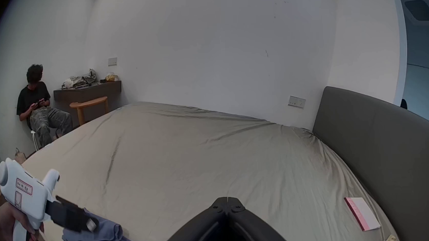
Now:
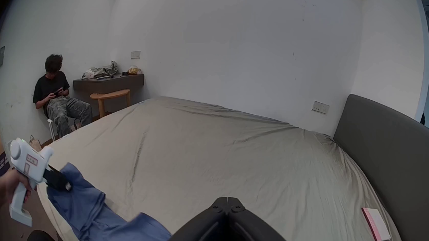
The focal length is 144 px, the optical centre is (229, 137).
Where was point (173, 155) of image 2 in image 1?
[145, 157]
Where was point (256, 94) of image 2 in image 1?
[231, 93]
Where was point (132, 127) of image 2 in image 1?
[108, 133]
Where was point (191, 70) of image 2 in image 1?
[166, 74]
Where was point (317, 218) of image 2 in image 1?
[294, 211]
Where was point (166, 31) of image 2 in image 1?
[141, 36]
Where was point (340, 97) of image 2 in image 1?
[316, 90]
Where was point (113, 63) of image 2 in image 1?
[91, 71]
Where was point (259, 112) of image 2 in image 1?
[235, 111]
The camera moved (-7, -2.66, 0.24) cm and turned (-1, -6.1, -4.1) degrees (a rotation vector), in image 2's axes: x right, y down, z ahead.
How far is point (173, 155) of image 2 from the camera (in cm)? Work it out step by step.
Same point in image 1: (145, 157)
Lens distortion: too large to triangulate
Estimated depth ≈ 64.0 cm
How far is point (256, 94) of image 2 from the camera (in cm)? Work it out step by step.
Same point in image 1: (231, 93)
Lens distortion: small
With the camera's turn undone = (231, 93) rotated by (1, 6.1, 4.1) degrees = (250, 91)
Parallax in x = 250 - 256 = -6 px, too small to triangulate
Estimated depth ≈ 132.3 cm
